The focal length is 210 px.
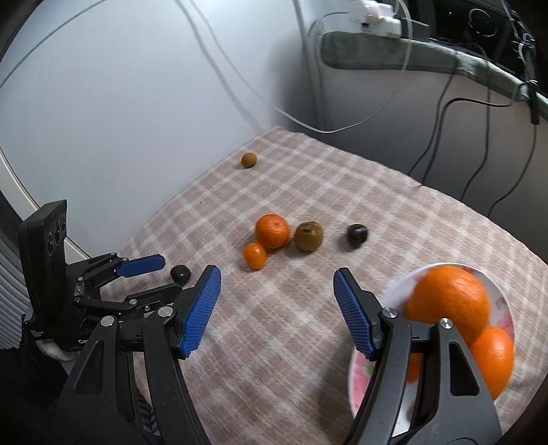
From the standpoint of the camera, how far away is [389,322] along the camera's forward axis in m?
0.07

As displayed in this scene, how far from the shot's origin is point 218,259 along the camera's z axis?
9.63 inches

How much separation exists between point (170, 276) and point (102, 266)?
93 millimetres

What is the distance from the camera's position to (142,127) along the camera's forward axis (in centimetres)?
26.2

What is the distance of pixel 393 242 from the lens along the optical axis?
0.21 metres

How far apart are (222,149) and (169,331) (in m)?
0.37

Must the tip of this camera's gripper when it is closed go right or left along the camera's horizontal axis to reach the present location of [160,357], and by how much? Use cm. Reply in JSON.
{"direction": "left", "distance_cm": 3.8}

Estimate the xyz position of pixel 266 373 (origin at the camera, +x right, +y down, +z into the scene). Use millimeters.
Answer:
(-9, 141, 150)

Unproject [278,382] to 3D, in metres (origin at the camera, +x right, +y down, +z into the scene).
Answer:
(0.002, 0.146, 0.143)

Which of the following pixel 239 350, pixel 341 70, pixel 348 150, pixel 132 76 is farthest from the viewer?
pixel 348 150

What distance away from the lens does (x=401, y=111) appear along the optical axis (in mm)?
321

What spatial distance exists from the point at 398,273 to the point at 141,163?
0.39m

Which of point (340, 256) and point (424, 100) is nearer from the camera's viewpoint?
point (340, 256)

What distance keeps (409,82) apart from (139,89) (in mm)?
451

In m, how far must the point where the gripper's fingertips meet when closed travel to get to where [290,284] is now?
0.09

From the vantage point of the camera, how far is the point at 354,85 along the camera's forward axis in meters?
0.36

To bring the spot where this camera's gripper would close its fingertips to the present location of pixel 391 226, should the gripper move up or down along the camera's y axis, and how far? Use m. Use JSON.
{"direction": "up", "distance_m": 0.025}

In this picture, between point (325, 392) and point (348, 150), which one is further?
point (348, 150)

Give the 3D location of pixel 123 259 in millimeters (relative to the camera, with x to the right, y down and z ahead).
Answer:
(-174, 49, 191)

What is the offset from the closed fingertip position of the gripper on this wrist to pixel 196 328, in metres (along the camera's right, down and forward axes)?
(-0.034, 0.011, -0.054)

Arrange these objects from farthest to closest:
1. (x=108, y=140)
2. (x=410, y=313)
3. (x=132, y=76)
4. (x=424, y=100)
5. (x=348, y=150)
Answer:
(x=348, y=150), (x=424, y=100), (x=108, y=140), (x=132, y=76), (x=410, y=313)

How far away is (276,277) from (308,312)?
0.05 m

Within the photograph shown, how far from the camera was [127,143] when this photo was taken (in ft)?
0.84

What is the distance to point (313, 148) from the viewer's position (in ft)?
1.16

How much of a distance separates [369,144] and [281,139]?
21.3cm

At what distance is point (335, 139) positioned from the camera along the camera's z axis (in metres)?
0.52

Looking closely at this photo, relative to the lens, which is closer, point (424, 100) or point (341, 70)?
point (424, 100)
